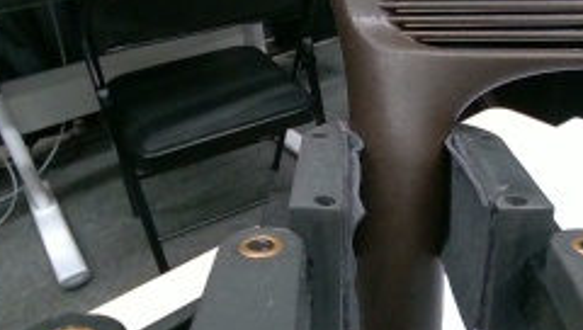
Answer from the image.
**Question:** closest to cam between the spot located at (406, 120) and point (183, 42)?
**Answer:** The spot located at (406, 120)

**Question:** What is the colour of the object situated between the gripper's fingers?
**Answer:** Dark brown

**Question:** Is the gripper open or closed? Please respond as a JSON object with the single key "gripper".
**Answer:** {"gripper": "open"}

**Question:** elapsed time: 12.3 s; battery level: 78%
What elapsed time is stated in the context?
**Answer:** The stated elapsed time is 12.3 s.

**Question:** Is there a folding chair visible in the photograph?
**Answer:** Yes, there is.

